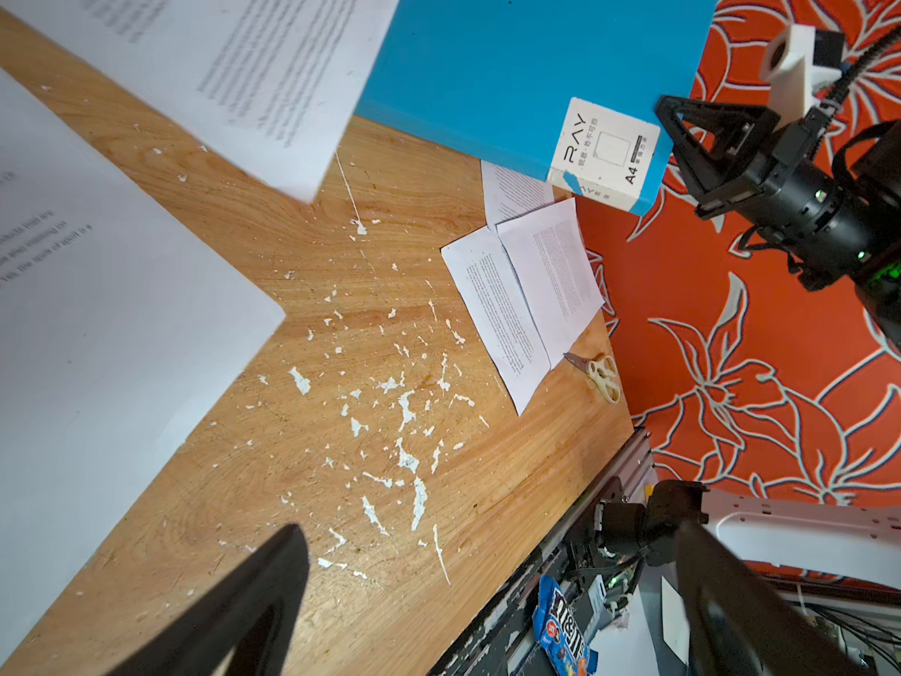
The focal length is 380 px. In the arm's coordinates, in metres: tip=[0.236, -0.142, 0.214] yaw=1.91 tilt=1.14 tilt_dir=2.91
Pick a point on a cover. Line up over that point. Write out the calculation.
Cover: pixel (524, 64)
Spot straight below the gripper: (209, 522)
Gap right in the image ≈ 0.111 m
Gap up in the image ≈ 0.338 m
Image right, in the arm's axes = (cos(yaw), sin(yaw)) = (cos(1.91), sin(1.91)) = (-0.333, 0.943)
Image up, in the arm's axes = (-sin(yaw), cos(yaw)) = (-0.943, -0.333)
Move = gap right × image right + gap up × image up = 0.111 × (-0.333, 0.943) + 0.338 × (-0.943, -0.333) = (-0.356, -0.008) m
Goal = tip + move = (0.236, -0.142) + (-0.356, -0.008) = (-0.120, -0.150) m
Length of the move = √((-0.356)² + (-0.008)²) = 0.356 m
Lined up before the move (within 0.02 m)? 0.356 ≥ 0.02, so no
